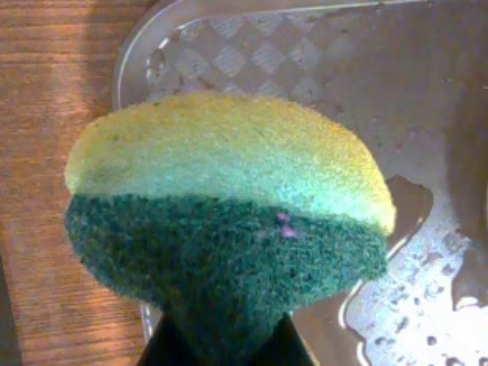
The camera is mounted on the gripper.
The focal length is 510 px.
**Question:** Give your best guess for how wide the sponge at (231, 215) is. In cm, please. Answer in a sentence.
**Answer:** The real width of the sponge at (231, 215) is roughly 4.5 centimeters.

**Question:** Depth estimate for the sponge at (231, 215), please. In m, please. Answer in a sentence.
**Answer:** Relative to the camera, the sponge at (231, 215) sits at a depth of 0.074 meters.

